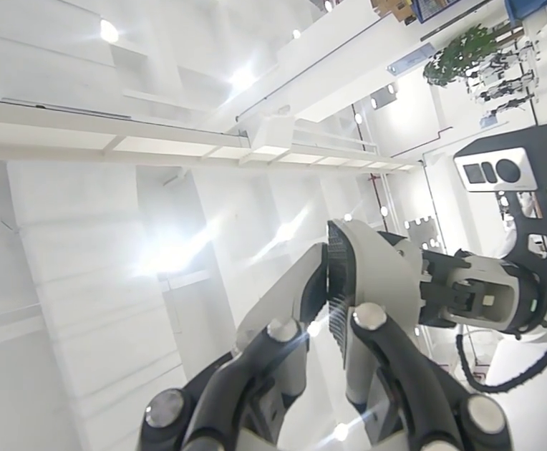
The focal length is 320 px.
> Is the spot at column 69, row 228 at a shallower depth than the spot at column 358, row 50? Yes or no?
Yes
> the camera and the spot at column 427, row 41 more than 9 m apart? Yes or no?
No
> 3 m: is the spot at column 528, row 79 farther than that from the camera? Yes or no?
Yes
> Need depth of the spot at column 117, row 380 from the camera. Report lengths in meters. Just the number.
4.02
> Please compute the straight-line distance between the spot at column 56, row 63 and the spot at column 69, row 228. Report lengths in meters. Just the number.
1.72
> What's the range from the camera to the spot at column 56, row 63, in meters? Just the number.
3.78
